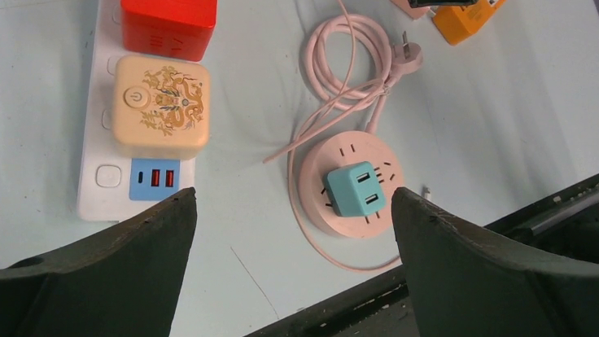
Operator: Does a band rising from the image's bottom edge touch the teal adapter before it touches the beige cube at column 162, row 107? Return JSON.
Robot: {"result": "yes"}
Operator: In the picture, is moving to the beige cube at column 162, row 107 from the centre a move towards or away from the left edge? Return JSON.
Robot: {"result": "towards"}
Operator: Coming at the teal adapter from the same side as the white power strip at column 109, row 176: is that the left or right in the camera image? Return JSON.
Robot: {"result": "left"}
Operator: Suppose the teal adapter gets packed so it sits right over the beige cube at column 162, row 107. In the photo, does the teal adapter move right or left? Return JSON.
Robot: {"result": "left"}
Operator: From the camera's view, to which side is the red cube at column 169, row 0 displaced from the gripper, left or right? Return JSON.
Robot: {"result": "left"}
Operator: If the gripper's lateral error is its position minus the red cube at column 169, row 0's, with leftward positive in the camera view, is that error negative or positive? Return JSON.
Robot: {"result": "negative"}
